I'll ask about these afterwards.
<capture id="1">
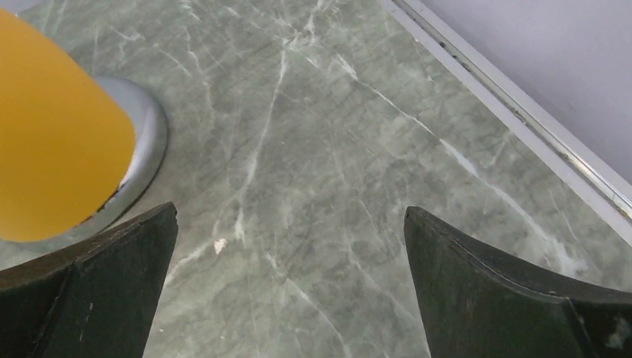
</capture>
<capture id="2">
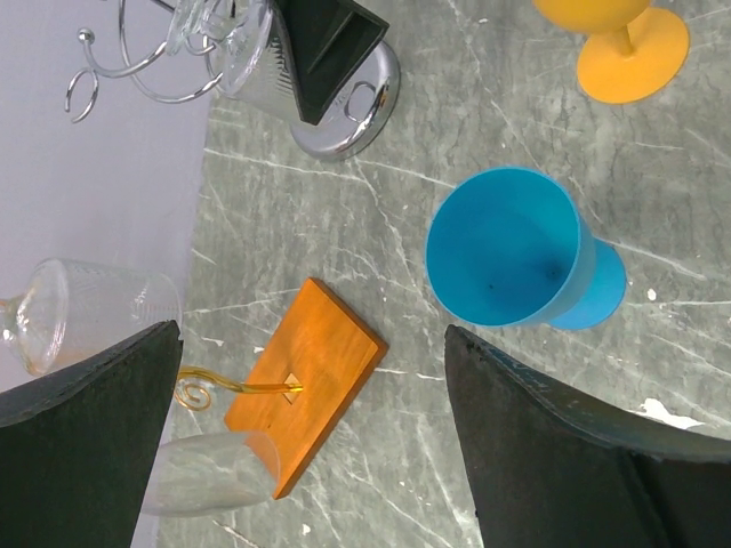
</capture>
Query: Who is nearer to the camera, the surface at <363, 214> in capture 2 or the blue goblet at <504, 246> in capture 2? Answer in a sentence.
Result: Of the surface at <363, 214> in capture 2 and the blue goblet at <504, 246> in capture 2, the shallower in depth is the blue goblet at <504, 246> in capture 2.
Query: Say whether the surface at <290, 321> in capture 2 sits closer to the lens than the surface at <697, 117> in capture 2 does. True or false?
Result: false
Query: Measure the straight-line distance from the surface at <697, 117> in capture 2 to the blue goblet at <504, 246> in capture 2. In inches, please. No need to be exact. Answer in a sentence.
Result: A string stretched from the surface at <697, 117> in capture 2 to the blue goblet at <504, 246> in capture 2 would measure 7 inches.
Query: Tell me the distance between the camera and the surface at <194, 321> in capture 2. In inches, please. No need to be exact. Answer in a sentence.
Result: The z-distance from the camera to the surface at <194, 321> in capture 2 is 27 inches.
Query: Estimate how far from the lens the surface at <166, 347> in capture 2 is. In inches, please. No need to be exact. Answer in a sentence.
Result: From where the picture was taken, the surface at <166, 347> in capture 2 is about 5 inches away.
